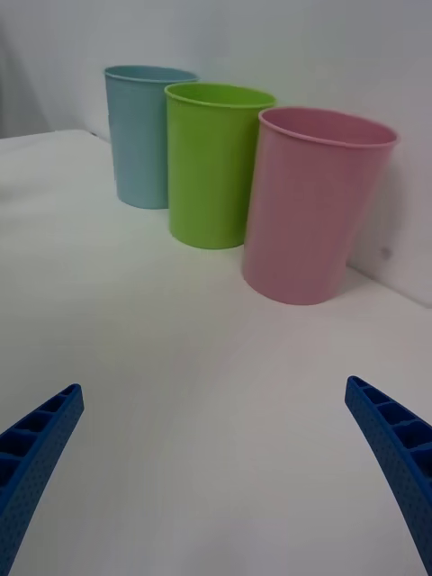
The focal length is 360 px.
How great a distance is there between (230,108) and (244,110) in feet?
0.061

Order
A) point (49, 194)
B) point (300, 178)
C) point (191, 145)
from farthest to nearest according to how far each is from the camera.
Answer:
point (49, 194) → point (191, 145) → point (300, 178)

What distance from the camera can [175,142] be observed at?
507mm

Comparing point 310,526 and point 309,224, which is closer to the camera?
point 310,526

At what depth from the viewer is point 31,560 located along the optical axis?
24.6 cm

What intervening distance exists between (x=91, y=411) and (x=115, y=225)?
1.218ft

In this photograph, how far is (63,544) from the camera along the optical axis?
25.5 cm

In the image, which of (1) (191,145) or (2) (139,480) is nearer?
(2) (139,480)

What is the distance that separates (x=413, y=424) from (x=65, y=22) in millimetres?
1161

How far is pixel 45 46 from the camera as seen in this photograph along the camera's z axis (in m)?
1.013

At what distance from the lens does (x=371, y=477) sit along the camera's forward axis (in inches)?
12.30

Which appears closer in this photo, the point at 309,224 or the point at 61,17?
the point at 309,224

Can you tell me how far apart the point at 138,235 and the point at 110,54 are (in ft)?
1.708

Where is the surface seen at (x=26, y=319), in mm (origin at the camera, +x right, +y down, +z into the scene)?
(-226, 34, 427)

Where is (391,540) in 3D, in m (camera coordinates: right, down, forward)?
(0.141, 0.196, 0.275)

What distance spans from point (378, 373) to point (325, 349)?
0.064 meters

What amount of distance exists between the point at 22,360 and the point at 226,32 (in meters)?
0.588

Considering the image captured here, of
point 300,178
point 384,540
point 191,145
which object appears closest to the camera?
point 384,540

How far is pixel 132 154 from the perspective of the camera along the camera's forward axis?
0.618 metres

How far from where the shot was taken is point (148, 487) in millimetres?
290

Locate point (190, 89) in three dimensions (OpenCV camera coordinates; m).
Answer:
(-0.035, -0.321, 0.559)

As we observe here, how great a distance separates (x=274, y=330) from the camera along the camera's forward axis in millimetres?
450

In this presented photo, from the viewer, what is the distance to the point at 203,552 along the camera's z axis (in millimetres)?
258
